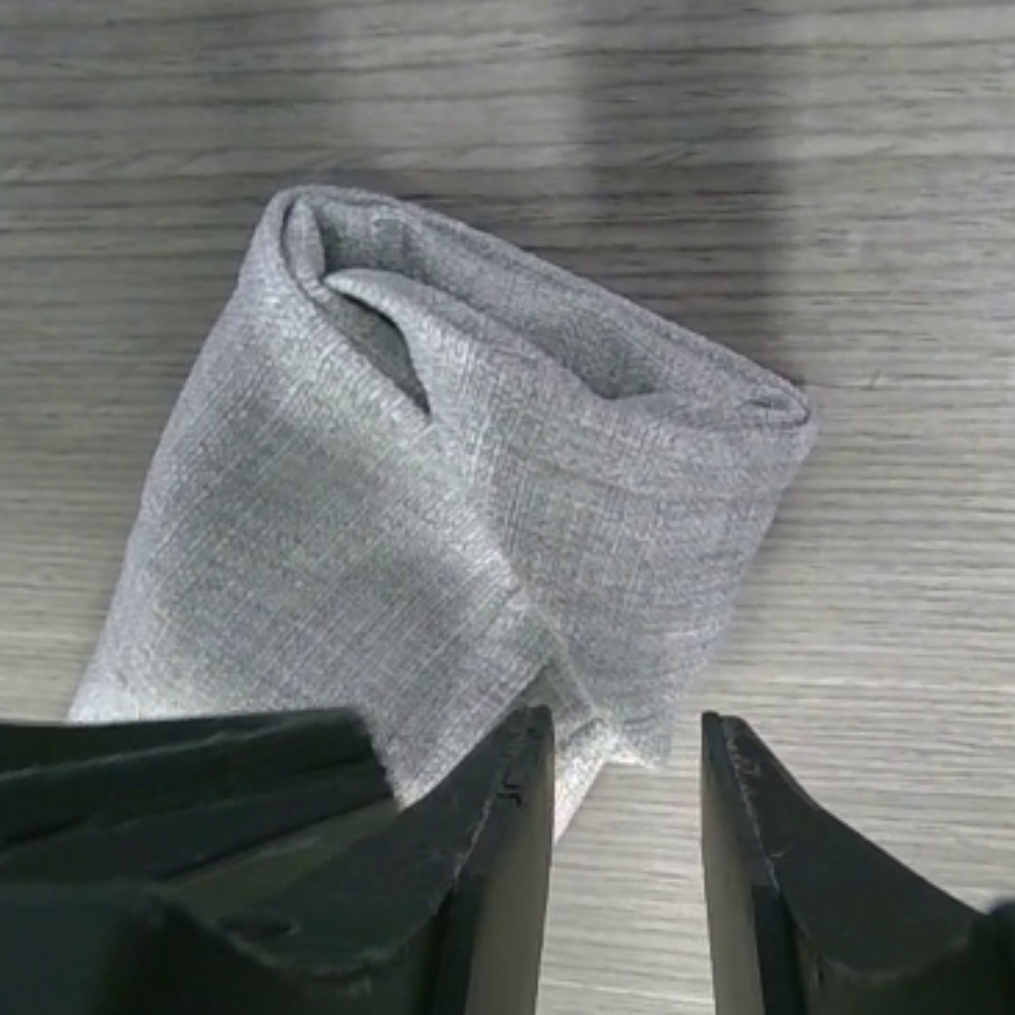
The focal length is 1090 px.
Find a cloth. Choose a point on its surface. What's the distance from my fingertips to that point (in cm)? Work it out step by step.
Where the fingertips would meet: pixel (621, 740), depth: about 14.9 cm
Cloth: pixel (456, 486), depth: about 14.7 cm
Forward = object depth - fingertip depth = 14.7 - 14.9 = -0.2 cm
Right of the fingertips: about -2.2 cm
Down from the fingertips: about -3.5 cm
Total distance = sqrt(forward^2 + right^2 + down^2) = sqrt((-0.2)^2 + (-2.2)^2 + (-3.5)^2) = 4.1 cm
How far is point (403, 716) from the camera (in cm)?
16.7
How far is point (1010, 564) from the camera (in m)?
0.170
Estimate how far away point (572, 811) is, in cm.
19.1
